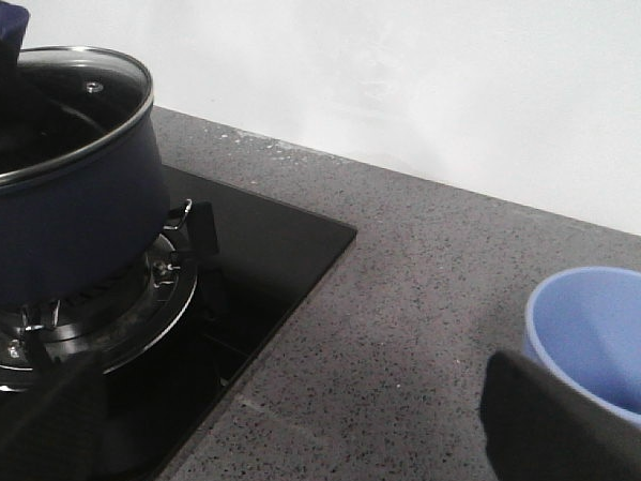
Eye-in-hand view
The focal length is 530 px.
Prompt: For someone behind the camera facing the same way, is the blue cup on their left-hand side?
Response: no

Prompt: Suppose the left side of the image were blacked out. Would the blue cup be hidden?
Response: no

